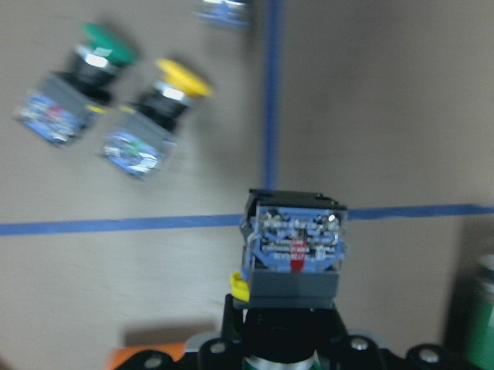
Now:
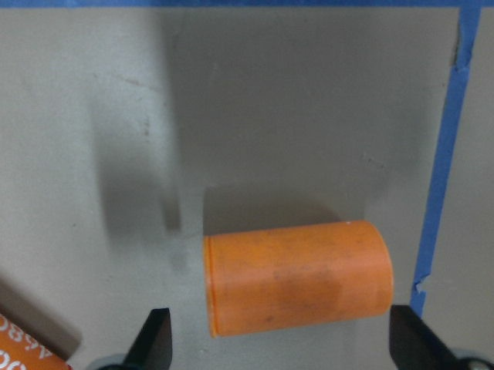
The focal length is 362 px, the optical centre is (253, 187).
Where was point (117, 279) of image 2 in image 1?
out of view
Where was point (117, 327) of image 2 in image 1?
out of view
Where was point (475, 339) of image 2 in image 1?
out of view
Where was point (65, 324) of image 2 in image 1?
out of view
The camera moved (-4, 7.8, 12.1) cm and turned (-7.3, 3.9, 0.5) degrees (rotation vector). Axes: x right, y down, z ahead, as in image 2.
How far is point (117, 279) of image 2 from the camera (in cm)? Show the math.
In image 1: out of view, so can't triangulate
Depth ≈ 19.1 cm
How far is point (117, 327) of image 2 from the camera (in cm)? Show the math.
In image 1: out of view, so can't triangulate
Depth ≈ 20.4 cm
